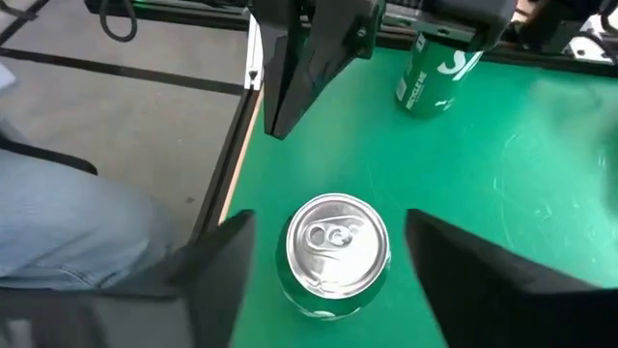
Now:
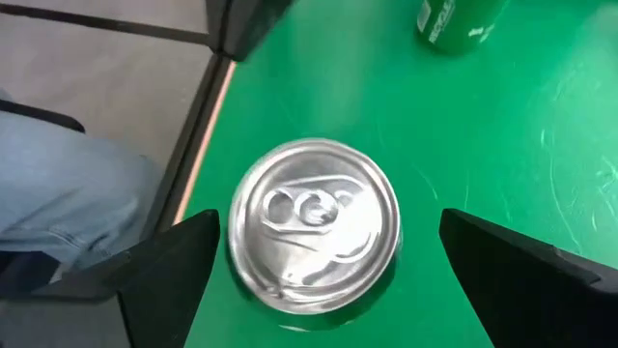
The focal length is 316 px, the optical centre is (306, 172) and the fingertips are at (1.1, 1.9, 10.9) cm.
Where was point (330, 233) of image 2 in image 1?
[347, 250]
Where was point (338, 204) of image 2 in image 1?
[351, 233]
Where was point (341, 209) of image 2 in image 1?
[353, 236]
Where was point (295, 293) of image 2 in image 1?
[328, 285]
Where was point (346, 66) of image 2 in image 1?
[341, 125]
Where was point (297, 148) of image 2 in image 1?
[324, 198]
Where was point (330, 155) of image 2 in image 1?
[344, 202]
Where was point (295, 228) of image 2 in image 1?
[327, 247]
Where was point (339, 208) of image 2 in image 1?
[352, 235]
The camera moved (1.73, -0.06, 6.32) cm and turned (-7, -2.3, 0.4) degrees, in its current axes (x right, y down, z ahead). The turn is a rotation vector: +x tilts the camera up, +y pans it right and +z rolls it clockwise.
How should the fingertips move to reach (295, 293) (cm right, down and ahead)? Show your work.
Match in image 1: (328, 285)
Lens distortion: small
With the camera's turn undone = (328, 285) rotated by (7, 2.3, -0.4) degrees = (340, 243)
Disparity in y = 243 − 293 = -50 px
Pixels from centre = 243 − 172 = 71 px
Depth = (focal length × move down − pixels from centre × move ahead) / disparity = (316 × (-0.06) − 71 × 6.32) / (-50) = (-18.96 − 448.72) / (-50) = -467.68 / (-50) = 9.4 cm
Right of the camera = (x − centre x) × depth / focal length = (295 − 306) × 9.4 / 316 = -0.3 cm
Down from the camera = (y − centre y) × depth / focal length = (293 − 172) × 9.4 / 316 = 3.6 cm
From the fingertips = (right, down, depth) − fingertips = (-0.3, 3.6, 9.4) − (1.1, 1.9, 10.9) = (-1.4, 1.7, -1.5) cm
Between the fingers? maybe
